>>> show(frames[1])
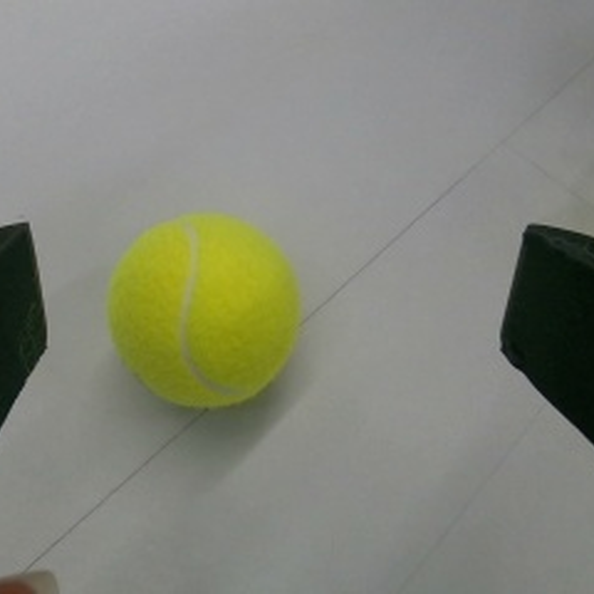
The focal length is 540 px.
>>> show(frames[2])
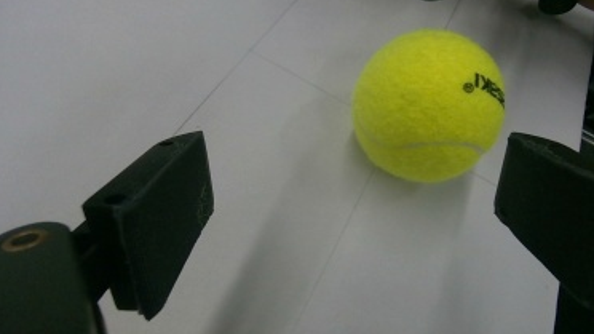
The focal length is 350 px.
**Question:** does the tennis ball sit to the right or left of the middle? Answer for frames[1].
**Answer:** left

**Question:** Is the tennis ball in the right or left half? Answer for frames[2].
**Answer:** right

